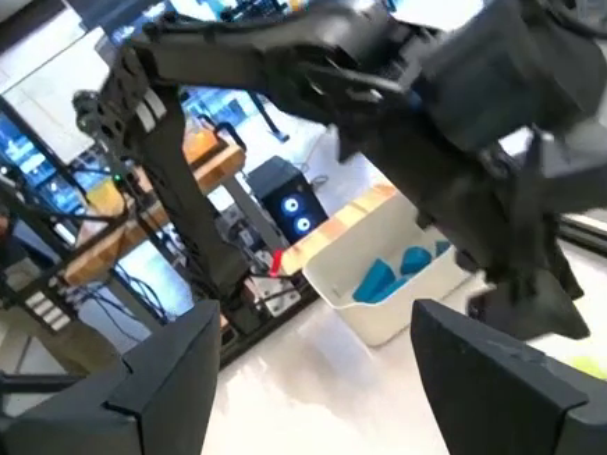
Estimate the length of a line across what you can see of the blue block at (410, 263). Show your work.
Physical size ≈ 4.3 cm
Endpoints: (401, 273), (425, 249)
Size in pixels = √((425 − 401)² + (273 − 249)²) = 34 px
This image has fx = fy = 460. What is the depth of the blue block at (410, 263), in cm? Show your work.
Distance = focal length × physical size / size in pixels = 460 × 4.3 / 34 = 58.2 cm
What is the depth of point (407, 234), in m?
0.64
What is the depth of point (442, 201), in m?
0.28
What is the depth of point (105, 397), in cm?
6.2
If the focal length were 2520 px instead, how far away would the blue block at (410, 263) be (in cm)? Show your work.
Distance = focal length × physical size / size in pixels = 2520 × 4.3 / 34 = 318.7 cm
